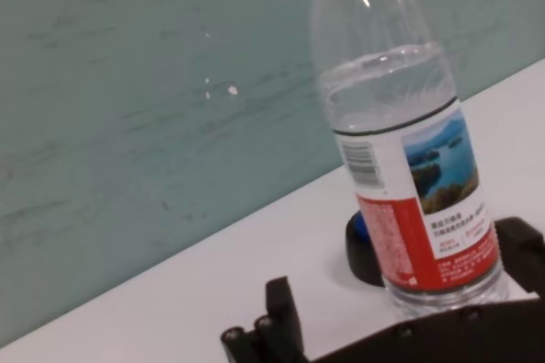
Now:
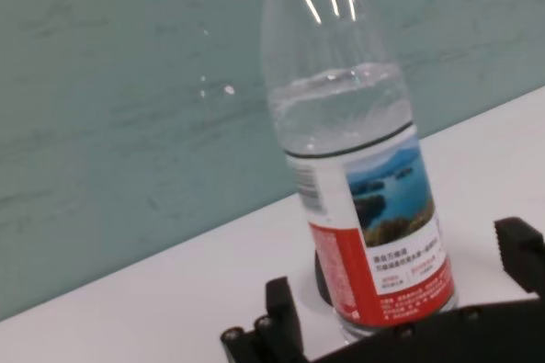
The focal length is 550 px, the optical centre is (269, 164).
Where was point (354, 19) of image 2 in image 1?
[400, 4]
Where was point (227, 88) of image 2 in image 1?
[230, 89]
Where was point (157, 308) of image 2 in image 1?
[190, 305]
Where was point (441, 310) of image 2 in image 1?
[492, 268]
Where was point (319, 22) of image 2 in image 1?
[369, 7]
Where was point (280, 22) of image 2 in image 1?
[331, 10]
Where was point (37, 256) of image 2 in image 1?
[58, 268]
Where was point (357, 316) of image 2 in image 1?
[414, 282]
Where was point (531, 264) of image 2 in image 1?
on the gripper
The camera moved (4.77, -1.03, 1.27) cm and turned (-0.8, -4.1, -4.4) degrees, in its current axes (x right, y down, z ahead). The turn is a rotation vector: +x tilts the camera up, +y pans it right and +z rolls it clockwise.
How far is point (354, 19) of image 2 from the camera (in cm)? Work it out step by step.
Match in image 1: (400, 4)
Lens distortion: small
Corrected for the turn = (400, 4) rotated by (0.8, 4.1, 4.4) degrees = (456, 5)
Parallax in x = 456 − 354 = 102 px
Pixels from centre = 456 − 269 = 187 px
Depth = (focal length × move right − pixels from centre × move ahead) / parallax = (550 × 4.77 − 187 × 1.27) / 102 = (2623.5 − 237.49) / 102 = 2386.01 / 102 = 23.4 cm
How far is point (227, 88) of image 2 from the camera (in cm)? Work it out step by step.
Match in image 1: (230, 89)
Lens distortion: small
Corrected for the turn = (230, 89) rotated by (0.8, 4.1, 4.4) degrees = (276, 80)
Parallax in x = 276 − 227 = 49 px
Pixels from centre = 276 − 269 = 7 px
Depth = (focal length × move right − pixels from centre × move ahead) / parallax = (550 × 4.77 − 7 × 1.27) / 49 = (2623.5 − 8.89) / 49 = 2614.61 / 49 = 53.4 cm
